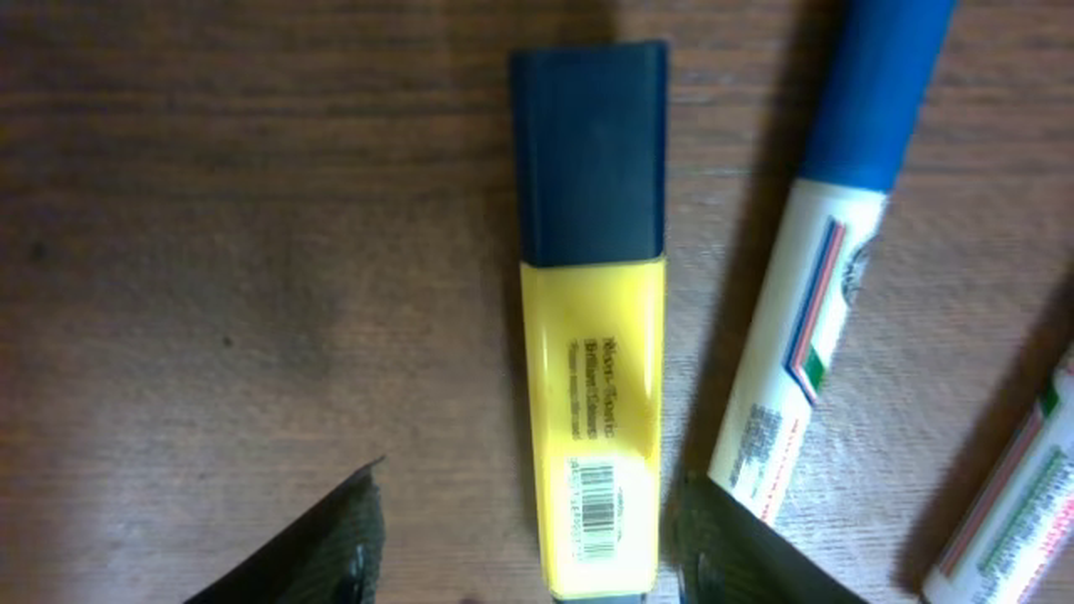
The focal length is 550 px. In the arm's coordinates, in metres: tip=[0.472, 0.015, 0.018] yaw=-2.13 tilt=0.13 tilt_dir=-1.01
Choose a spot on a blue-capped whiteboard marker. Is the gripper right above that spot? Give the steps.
Blue-capped whiteboard marker: pixel (896, 27)
Spot straight below the gripper: (528, 464)
Gap right in the picture ≈ 0.058 m
Gap up in the picture ≈ 0.077 m
Picture right, in the arm's axes = (cos(yaw), sin(yaw)) = (cos(-2.13), sin(-2.13)) = (-0.531, -0.848)
Picture up, in the arm's axes = (-sin(yaw), cos(yaw)) = (0.848, -0.531)
Move = gap right · picture right + gap up · picture up = 0.058 · (-0.531, -0.848) + 0.077 · (0.848, -0.531) = (0.034, -0.090) m
New position = tip + move = (0.472, 0.015) + (0.034, -0.090) = (0.506, -0.075) m
Length of the move = √(0.034² + (-0.090)²) = 0.096 m
Lined up (within 0.02 m)? 0.096 ≥ 0.02, so no
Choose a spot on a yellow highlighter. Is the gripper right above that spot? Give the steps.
Yellow highlighter: pixel (588, 91)
Spot straight below the gripper: (528, 464)
Gap right in the picture ≈ 0.009 m
Gap up in the picture ≈ 0.067 m
Picture right, in the arm's axes = (cos(yaw), sin(yaw)) = (cos(-2.13), sin(-2.13)) = (-0.531, -0.848)
Picture up, in the arm's axes = (-sin(yaw), cos(yaw)) = (0.848, -0.531)
Move = gap right · picture right + gap up · picture up = 0.009 · (-0.531, -0.848) + 0.067 · (0.848, -0.531) = (0.052, -0.043) m
New position = tip + move = (0.472, 0.015) + (0.052, -0.043) = (0.524, -0.028) m
Length of the move = √(0.052² + (-0.043)²) = 0.067 m
Lined up (within 0.02 m)? 0.067 ≥ 0.02, so no
